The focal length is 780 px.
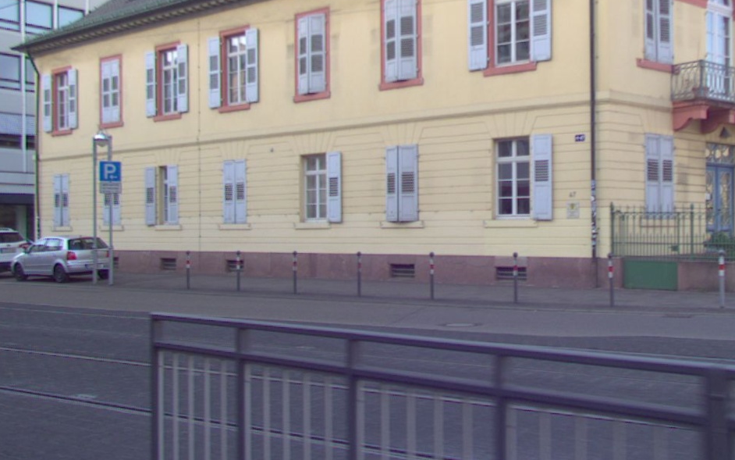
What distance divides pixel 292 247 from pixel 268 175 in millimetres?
2405

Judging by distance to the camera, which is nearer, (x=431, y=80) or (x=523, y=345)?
(x=523, y=345)

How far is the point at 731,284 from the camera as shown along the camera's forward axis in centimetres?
1566

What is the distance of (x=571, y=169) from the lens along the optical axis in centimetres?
1811

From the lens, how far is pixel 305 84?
78.4ft

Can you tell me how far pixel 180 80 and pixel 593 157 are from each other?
2146cm

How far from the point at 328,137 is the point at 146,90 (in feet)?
30.6

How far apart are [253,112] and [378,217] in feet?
20.2

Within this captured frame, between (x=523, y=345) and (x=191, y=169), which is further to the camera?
(x=191, y=169)

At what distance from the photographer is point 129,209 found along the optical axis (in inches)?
1181

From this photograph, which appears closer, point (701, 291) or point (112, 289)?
point (701, 291)

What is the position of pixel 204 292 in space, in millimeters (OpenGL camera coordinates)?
(-4200, -1590, -21162)

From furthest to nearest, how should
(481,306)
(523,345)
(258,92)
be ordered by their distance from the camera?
(258,92) → (481,306) → (523,345)

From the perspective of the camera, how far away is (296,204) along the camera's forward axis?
24.2 m

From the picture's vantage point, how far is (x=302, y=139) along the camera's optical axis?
78.9 feet

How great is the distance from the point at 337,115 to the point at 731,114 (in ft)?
35.9

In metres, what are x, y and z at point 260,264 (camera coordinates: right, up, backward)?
(-3.32, -1.06, -25.32)

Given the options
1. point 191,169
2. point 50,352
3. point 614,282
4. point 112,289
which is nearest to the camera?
point 50,352

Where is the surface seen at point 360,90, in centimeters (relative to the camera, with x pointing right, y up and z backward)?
(-15, 390, -2251)

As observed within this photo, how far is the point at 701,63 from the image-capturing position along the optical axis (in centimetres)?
1778

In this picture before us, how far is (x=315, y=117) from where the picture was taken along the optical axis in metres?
23.7

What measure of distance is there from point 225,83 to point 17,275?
9164 millimetres

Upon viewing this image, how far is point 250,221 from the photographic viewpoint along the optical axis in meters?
25.6
